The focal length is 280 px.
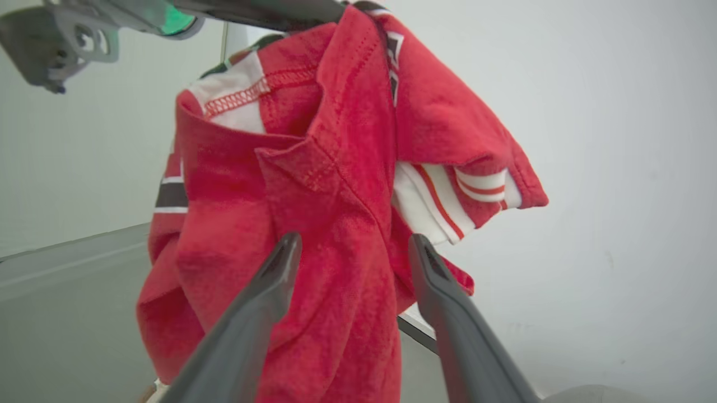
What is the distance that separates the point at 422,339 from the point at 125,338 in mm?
705

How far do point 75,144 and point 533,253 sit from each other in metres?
1.005

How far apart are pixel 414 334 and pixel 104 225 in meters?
0.849

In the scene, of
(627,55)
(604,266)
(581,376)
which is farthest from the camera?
(581,376)

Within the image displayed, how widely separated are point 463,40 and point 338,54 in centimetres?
59.6

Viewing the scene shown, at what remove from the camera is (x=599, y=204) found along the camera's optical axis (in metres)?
0.499

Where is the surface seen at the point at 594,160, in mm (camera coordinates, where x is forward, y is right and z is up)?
(488, 434, 115)

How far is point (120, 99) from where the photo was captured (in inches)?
23.36

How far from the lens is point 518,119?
0.539m

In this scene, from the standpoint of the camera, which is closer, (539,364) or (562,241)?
(562,241)

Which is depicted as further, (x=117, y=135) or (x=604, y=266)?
(x=117, y=135)

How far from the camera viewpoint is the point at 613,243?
500mm

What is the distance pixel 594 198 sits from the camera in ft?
1.647

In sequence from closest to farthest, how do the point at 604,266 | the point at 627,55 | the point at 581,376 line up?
the point at 627,55, the point at 604,266, the point at 581,376

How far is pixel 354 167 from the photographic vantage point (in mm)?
112

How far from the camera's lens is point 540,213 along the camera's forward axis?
557 mm

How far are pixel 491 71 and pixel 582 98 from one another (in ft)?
0.562

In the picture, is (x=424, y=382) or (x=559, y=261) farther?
(x=424, y=382)

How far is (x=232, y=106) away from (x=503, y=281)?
67.7 centimetres

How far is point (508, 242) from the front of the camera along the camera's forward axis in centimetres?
60.5

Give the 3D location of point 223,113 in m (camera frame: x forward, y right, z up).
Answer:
(0.104, -0.052, 0.042)

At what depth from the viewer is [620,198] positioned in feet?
1.572

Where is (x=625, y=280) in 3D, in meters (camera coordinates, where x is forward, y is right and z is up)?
(0.502, 0.514, -0.112)
